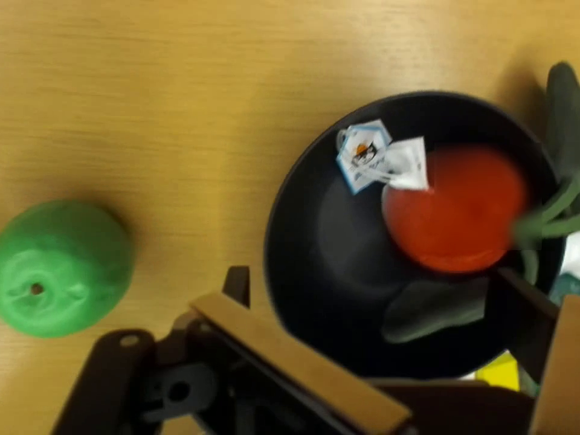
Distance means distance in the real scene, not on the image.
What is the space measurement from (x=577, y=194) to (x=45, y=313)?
292 millimetres

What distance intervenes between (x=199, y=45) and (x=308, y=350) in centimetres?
22.9

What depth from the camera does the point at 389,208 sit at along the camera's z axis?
0.878 ft

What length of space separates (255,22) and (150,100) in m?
0.081

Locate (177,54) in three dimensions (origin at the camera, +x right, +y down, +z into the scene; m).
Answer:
(-0.069, -0.100, 0.271)

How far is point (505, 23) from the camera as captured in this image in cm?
28.0

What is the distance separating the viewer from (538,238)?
0.242m

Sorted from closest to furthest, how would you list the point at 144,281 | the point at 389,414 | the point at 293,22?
the point at 389,414 < the point at 293,22 < the point at 144,281

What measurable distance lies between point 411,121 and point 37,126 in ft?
0.744

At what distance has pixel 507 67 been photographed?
287mm

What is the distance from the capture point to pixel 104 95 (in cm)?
27.3

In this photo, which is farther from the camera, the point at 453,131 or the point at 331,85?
the point at 331,85

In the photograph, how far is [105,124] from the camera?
278 millimetres

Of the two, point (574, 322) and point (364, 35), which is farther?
point (364, 35)

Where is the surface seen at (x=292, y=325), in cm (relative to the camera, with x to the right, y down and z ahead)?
(0.2, 6.3, 25.7)

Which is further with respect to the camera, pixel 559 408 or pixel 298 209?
pixel 298 209

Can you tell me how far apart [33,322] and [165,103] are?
14.7 cm

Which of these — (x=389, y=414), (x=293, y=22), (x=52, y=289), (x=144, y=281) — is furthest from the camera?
(x=144, y=281)

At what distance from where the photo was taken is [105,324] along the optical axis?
0.312 meters

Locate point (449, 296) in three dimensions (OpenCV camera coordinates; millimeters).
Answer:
(99, 49, 276)

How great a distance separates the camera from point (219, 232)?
301 millimetres

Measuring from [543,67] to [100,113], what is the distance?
284 millimetres

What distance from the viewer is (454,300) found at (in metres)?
0.270
